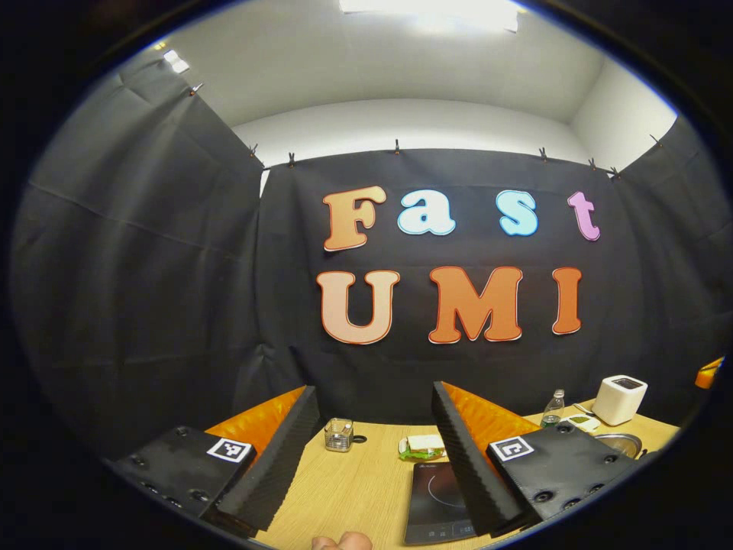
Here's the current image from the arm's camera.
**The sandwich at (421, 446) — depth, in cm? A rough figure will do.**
50 centimeters.

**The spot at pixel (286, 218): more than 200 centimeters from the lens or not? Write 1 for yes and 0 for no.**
0

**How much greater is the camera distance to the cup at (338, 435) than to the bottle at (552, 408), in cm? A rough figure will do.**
14 centimeters.

